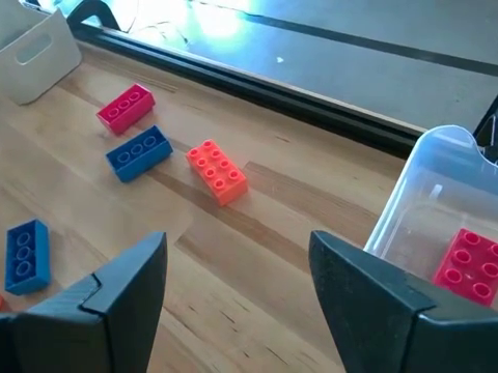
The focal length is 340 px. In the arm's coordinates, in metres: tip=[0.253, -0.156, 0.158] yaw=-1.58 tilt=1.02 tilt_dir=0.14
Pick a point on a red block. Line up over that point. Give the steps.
Red block: at (473, 259)
Going straight down, the gripper lands at: (281, 350)
Offset right in the picture ~ 0.136 m
Offset up in the picture ~ 0.045 m
Picture right, in the arm's axes = (cos(yaw), sin(yaw)) = (cos(-1.58), sin(-1.58)) = (-0.009, -1.000)
Picture up, in the arm's axes = (-sin(yaw), cos(yaw)) = (1.000, -0.009)
Move = offset right * picture right + offset up * picture up = 0.136 * (-0.009, -1.000) + 0.045 * (1.000, -0.009) = (0.044, -0.136) m
New position = tip + move = (0.253, -0.156) + (0.044, -0.136) = (0.297, -0.292) m
Distance to move = sqrt(0.044**2 + (-0.136)**2) = 0.143 m
Lined up already (within 0.02 m)? 0.143 >= 0.02, so no
